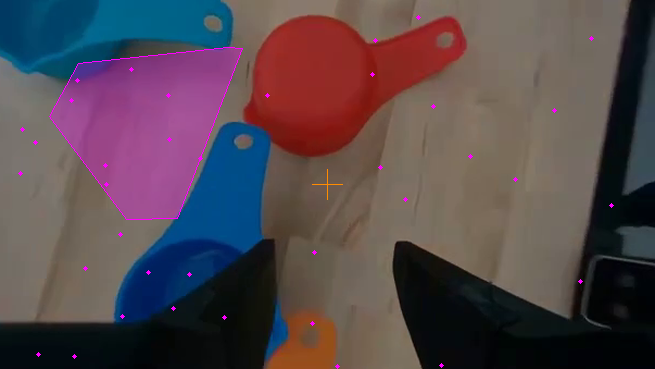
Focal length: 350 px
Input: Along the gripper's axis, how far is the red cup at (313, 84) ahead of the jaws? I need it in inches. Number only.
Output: 3.6
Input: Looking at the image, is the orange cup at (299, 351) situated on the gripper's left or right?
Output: left
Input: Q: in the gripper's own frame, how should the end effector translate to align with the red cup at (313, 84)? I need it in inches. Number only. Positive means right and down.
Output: [-0.3, -1.9]
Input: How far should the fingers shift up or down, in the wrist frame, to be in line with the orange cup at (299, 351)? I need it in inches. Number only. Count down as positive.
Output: +3.9
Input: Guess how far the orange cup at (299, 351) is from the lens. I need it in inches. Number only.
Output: 8.1
